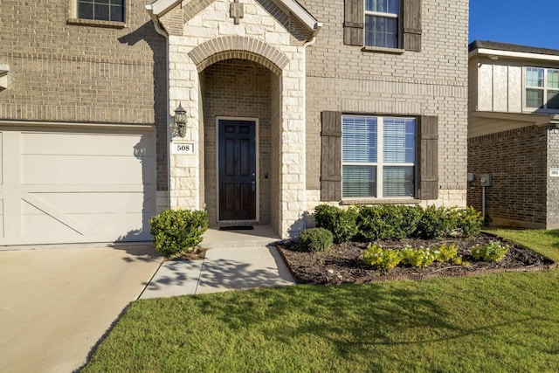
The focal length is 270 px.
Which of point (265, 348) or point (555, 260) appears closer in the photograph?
point (265, 348)

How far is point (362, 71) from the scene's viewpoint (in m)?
5.86

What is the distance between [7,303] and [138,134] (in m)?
3.36

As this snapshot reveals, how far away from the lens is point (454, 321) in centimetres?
267

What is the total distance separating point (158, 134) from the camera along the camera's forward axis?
5371 mm

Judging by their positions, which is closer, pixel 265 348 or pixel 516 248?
pixel 265 348

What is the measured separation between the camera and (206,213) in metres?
5.15

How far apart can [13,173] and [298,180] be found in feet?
17.7

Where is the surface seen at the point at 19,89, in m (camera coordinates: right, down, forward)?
(-4.75, -1.77, 4.93)

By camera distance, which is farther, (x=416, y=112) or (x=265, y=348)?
(x=416, y=112)

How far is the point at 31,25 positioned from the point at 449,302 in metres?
7.96

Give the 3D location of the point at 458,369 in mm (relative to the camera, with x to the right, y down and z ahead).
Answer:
(1370, 1393, 2061)

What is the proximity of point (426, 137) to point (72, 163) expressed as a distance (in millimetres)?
7462

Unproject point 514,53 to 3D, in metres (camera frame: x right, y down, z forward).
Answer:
(7.92, -4.47, 9.09)

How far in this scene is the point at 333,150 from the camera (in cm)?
574

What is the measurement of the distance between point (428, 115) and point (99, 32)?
700cm

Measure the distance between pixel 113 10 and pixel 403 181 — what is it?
7.01m

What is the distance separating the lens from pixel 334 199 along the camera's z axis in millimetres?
5766

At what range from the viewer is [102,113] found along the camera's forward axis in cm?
516

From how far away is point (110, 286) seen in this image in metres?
3.57

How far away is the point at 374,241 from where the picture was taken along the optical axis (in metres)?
5.43

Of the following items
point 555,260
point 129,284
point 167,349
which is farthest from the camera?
point 555,260

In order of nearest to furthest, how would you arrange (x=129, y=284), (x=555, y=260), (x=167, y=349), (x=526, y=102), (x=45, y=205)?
1. (x=167, y=349)
2. (x=129, y=284)
3. (x=555, y=260)
4. (x=45, y=205)
5. (x=526, y=102)
